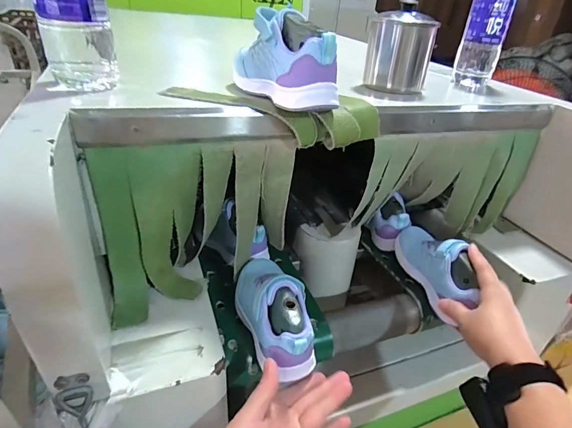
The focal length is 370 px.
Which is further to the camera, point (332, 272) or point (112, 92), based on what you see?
point (332, 272)

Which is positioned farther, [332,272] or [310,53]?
[332,272]

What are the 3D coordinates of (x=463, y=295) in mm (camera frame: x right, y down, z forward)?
(230, 106, 458)

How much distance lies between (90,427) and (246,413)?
0.421 ft

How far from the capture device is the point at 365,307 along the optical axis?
0.512 m

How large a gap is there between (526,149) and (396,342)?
1.199ft

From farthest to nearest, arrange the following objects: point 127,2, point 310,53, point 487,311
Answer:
point 127,2 → point 487,311 → point 310,53

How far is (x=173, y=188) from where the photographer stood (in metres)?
0.392

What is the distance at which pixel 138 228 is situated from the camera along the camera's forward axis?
0.388 meters

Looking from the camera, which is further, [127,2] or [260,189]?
[127,2]

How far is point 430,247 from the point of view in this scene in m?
0.515

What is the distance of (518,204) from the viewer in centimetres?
61.1

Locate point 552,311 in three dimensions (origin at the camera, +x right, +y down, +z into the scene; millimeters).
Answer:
(433, 159, 569)

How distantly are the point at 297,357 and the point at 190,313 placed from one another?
0.126m

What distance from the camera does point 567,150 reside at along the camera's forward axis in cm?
52.8

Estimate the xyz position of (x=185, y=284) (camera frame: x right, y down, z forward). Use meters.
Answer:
(-0.119, 0.085, 0.442)

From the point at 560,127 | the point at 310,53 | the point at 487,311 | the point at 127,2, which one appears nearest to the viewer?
the point at 310,53

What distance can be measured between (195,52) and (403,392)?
4.920 ft

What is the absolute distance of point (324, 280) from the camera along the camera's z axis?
58.0cm

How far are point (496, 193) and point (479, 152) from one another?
0.096 m

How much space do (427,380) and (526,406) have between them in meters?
0.233

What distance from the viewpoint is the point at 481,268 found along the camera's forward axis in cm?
44.1

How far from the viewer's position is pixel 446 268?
48.1cm
